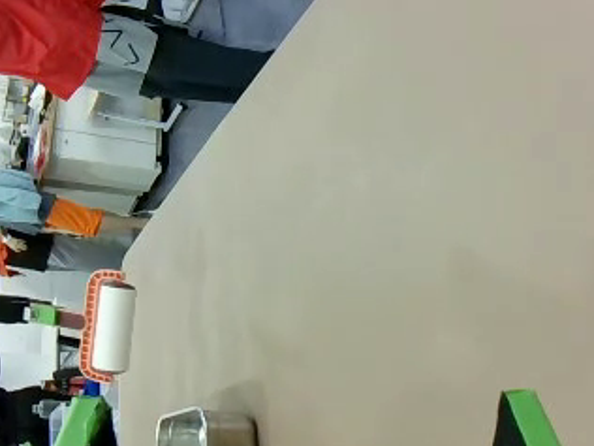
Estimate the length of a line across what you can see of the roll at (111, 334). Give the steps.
Real span ≈ 10.9 cm
Endpoints: (107, 373), (117, 281)
Span in pixels = √((117 - 107)² + (373 - 281)²) = 93 px
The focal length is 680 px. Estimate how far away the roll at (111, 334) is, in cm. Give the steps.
Depth = focal length · real span / span in pixels = 680 · 10.9 / 93 = 79.7 cm
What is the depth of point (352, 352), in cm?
49.7
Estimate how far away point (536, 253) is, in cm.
34.1
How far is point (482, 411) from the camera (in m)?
0.36
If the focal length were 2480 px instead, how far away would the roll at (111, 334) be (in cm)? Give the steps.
Depth = focal length · real span / span in pixels = 2480 · 10.9 / 93 = 290.7 cm
